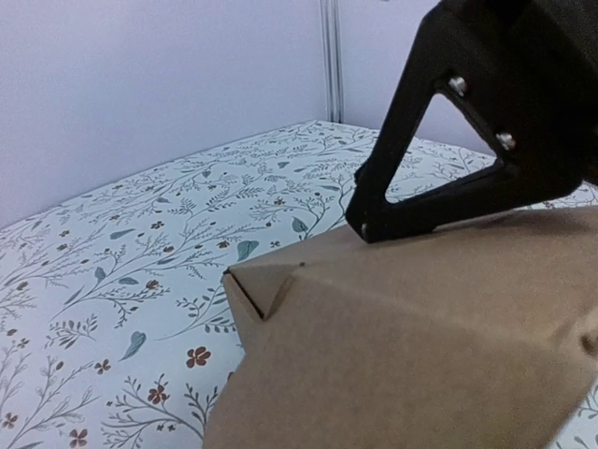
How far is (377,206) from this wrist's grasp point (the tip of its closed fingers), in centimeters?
6.6

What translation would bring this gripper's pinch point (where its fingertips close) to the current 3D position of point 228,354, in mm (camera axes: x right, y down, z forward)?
(-42, 31, 90)

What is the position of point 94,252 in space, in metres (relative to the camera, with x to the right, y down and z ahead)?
(-0.217, 0.034, 0.296)

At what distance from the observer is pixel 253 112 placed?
0.650 metres

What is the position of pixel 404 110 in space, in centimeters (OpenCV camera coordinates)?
(3.3, -3.3, 8.9)

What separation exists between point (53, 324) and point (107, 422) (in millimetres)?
118

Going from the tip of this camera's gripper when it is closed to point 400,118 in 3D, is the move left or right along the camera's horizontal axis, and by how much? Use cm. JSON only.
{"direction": "right", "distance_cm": 3.2}

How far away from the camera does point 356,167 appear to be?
1.477ft

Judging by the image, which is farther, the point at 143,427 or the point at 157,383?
the point at 157,383

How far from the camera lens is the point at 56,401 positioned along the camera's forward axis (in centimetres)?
14.1

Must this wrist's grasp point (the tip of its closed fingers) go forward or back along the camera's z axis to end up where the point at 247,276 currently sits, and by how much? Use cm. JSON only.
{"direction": "forward", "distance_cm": 3.8}

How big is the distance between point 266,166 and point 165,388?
367 millimetres

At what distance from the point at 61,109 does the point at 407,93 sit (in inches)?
20.93

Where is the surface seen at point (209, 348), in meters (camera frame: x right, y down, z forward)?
(-0.055, 0.082, 0.187)

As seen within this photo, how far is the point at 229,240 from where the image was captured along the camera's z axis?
30.0 centimetres

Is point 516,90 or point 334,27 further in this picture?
point 334,27

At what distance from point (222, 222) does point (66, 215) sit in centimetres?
26.4

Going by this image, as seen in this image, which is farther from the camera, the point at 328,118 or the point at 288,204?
the point at 328,118

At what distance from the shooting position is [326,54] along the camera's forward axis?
719mm

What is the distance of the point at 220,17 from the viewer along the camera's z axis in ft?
1.710

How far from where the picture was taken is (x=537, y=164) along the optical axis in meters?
0.070

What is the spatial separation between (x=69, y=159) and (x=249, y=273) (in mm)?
482

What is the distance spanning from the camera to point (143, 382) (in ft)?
0.532

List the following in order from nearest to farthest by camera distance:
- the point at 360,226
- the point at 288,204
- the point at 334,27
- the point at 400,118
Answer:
the point at 400,118 < the point at 360,226 < the point at 288,204 < the point at 334,27

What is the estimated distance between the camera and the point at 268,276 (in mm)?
116

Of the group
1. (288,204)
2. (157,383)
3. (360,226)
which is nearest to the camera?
(360,226)

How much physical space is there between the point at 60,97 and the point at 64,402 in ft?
1.502
